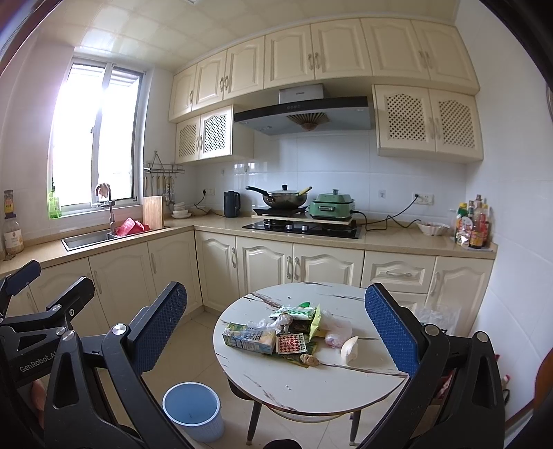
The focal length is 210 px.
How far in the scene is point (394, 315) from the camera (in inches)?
3.14

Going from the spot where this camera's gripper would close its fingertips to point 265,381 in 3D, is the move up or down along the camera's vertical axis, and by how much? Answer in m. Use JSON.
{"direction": "down", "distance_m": 0.283}

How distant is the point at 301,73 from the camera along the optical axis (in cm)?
115.9

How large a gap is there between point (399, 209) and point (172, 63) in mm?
2479

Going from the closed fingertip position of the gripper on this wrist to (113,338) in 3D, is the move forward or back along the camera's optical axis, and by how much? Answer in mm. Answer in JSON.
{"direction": "back", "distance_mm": 73}

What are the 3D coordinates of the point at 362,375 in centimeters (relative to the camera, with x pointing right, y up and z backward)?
(18.4, -32.0, -33.5)

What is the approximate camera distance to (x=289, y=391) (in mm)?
315

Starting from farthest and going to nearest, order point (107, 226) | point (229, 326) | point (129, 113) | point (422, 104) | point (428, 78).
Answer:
point (129, 113) > point (107, 226) > point (422, 104) > point (428, 78) > point (229, 326)

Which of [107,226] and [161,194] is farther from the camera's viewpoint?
[161,194]

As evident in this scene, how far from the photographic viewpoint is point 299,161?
171.6 cm

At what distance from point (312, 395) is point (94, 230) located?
67.40 inches

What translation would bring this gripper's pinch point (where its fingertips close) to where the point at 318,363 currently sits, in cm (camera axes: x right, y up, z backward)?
(9.5, -27.2, -25.7)

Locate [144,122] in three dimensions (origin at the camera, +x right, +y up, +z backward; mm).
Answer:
(-1216, 942, -1560)

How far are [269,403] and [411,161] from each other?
1661mm

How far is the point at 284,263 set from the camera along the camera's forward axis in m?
1.264

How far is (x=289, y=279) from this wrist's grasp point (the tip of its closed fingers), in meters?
1.180

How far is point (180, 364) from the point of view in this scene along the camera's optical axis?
1.034 meters

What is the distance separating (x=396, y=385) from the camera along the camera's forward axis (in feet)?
0.929

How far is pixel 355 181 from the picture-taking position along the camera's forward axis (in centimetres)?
153.7

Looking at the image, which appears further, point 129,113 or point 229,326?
point 129,113

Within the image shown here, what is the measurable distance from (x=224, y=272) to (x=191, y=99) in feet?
5.089

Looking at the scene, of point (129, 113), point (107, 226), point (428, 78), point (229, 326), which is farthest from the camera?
point (129, 113)

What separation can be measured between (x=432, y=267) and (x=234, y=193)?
1.637m

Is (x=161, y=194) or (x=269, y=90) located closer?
(x=269, y=90)

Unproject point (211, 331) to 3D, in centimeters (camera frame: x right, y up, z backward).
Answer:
(-48.6, -82.8, -143.4)

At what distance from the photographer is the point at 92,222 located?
3.895 feet

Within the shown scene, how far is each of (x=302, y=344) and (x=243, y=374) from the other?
158 millimetres
